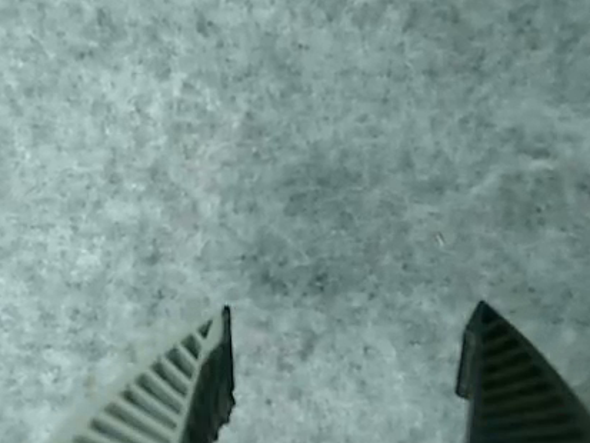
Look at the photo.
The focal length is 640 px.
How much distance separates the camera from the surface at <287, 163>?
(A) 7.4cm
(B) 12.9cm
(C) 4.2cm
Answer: B
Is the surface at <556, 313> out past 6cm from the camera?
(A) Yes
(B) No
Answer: A
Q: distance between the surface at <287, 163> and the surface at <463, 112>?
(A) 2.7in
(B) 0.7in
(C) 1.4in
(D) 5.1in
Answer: C
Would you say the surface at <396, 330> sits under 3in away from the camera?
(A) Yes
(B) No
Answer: B
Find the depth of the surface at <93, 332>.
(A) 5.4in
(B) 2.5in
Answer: A
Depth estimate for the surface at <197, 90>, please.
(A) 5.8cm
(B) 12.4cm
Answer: B
